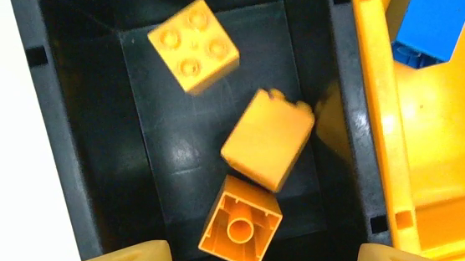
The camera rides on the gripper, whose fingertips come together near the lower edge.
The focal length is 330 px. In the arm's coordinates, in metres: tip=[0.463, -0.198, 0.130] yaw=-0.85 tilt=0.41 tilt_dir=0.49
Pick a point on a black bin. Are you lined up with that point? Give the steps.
Black bin: at (58, 103)
Spot straight below the gripper: (250, 199)
Error right in the picture: about -0.072 m
Error up in the picture: about 0.045 m
Picture right, in the arm's axes = (cos(yaw), sin(yaw)) = (cos(-0.85), sin(-0.85)) = (0.660, -0.751)
Picture up, in the arm's axes = (-sin(yaw), cos(yaw)) = (0.751, 0.660)
Move = error right * picture right + error up * picture up = -0.072 * (0.660, -0.751) + 0.045 * (0.751, 0.660) = (-0.014, 0.084) m
Goal = tip + move = (0.463, -0.198) + (-0.014, 0.084) = (0.449, -0.114) m
Length of the move = sqrt((-0.014)^2 + 0.084^2) = 0.085 m
Lined up (within 0.02 m)? 0.085 >= 0.02, so no
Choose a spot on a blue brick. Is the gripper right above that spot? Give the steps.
Blue brick: at (431, 17)
Spot straight below the gripper: (250, 199)
Error right in the picture: about 0.092 m
Error up in the picture: about 0.092 m
Picture right, in the arm's axes = (cos(yaw), sin(yaw)) = (cos(-0.85), sin(-0.85)) = (0.660, -0.751)
Picture up, in the arm's axes = (-sin(yaw), cos(yaw)) = (0.751, 0.660)
Move = error right * picture right + error up * picture up = 0.092 * (0.660, -0.751) + 0.092 * (0.751, 0.660) = (0.130, -0.008) m
Goal = tip + move = (0.463, -0.198) + (0.130, -0.008) = (0.593, -0.206) m
Length of the move = sqrt(0.130^2 + (-0.008)^2) = 0.130 m
Lined up (within 0.02 m)? 0.130 >= 0.02, so no
